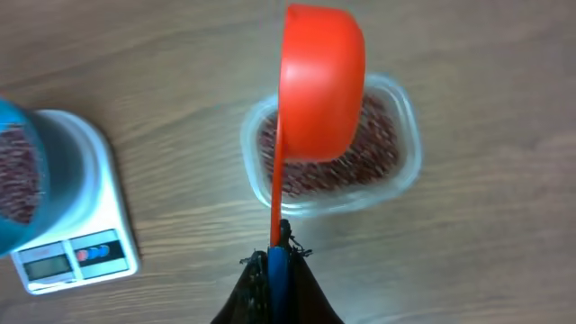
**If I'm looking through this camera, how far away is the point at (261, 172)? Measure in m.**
0.282 metres

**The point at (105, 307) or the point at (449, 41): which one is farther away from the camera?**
The point at (105, 307)

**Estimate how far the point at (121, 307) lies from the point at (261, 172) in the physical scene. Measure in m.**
0.275 metres

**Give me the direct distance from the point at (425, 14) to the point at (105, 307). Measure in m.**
0.527 metres

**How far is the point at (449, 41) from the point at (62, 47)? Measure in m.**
0.470 metres

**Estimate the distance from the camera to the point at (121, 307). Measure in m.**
0.373 metres

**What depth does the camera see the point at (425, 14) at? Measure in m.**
0.321 metres

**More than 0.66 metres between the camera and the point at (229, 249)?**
No

